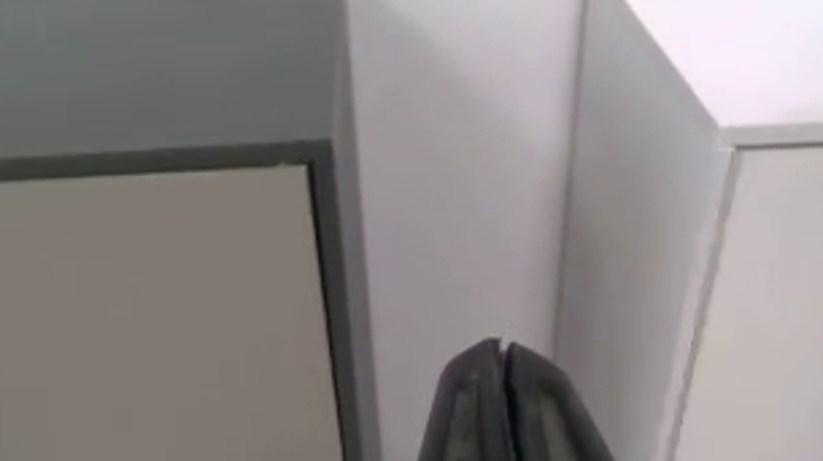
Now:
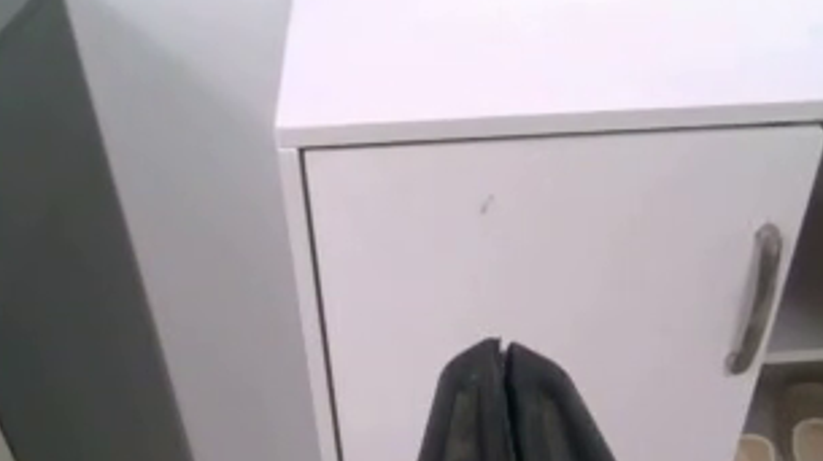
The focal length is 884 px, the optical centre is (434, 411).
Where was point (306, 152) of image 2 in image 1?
[743, 151]
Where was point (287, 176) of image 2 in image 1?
[716, 178]
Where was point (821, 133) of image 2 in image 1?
out of view
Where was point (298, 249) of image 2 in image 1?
[703, 251]
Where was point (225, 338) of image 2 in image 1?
[440, 338]
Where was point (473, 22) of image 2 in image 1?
out of view
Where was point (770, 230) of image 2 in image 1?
out of view
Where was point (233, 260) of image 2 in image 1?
[464, 259]
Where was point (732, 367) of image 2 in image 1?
out of view
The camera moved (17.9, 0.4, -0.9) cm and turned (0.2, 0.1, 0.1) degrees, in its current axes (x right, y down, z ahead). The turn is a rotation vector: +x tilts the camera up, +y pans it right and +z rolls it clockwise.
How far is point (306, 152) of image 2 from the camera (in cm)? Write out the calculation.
Match in image 1: (743, 151)
Lens distortion: small
Without the rotation = (743, 151) rotated by (-0.2, -0.1, -0.1) degrees = (741, 154)
Disparity in x = 741 - 306 = 435 px
Pixels from centre = 741 - 434 = 307 px
Depth = (focal length × move right - pixels from centre × move ahead) / disparity = (884 × 17.9 - 307 × (-0.9)) / 435 = (15823.6 - (-276.3)) / 435 = 16099.9 / 435 = 37.0 cm
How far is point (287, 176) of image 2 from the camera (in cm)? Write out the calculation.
Match in image 1: (716, 178)
Lens distortion: small
Without the rotation = (716, 178) rotated by (-0.2, -0.1, -0.1) degrees = (714, 181)
Disparity in x = 714 - 287 = 427 px
Pixels from centre = 714 - 434 = 280 px
Depth = (focal length × move right - pixels from centre × move ahead) / disparity = (884 × 17.9 - 280 × (-0.9)) / 427 = (15823.6 - (-252)) / 427 = 16075.6 / 427 = 37.6 cm
